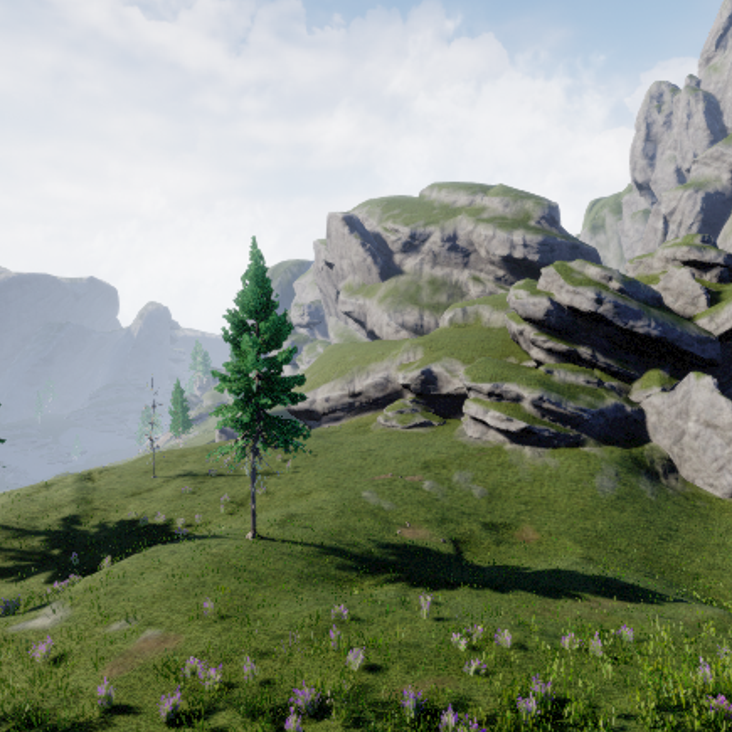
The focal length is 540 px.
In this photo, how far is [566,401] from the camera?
44.8 meters

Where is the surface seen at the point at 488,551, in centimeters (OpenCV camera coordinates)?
(717, 1040, 3209)

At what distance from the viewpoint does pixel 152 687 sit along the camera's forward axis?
17.8 metres

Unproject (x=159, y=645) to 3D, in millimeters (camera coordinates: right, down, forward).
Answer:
(-6808, 9132, 19780)

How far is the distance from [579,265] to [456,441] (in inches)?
817

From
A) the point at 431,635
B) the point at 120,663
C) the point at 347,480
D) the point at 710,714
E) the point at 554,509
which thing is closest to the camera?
the point at 710,714

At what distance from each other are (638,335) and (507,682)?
121 ft

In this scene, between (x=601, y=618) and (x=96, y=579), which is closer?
(x=601, y=618)

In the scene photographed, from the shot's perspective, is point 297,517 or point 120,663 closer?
point 120,663

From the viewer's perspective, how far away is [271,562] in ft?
87.1

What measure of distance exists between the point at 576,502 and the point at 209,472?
2671 cm

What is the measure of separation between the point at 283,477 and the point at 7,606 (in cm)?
1977

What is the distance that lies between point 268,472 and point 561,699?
96.2ft

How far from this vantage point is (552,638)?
20.6m

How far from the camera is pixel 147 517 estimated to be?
115 ft

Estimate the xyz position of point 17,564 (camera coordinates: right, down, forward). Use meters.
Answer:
(-18.38, 10.26, 31.46)

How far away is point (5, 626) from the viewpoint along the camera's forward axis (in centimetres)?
2180

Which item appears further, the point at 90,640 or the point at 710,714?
the point at 90,640

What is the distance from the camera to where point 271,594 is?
23608 mm

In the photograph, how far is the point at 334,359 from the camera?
65.8 metres

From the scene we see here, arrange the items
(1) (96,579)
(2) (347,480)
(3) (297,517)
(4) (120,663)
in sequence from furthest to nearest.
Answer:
(2) (347,480)
(3) (297,517)
(1) (96,579)
(4) (120,663)

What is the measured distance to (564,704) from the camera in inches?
633

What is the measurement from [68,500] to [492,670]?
31724 millimetres
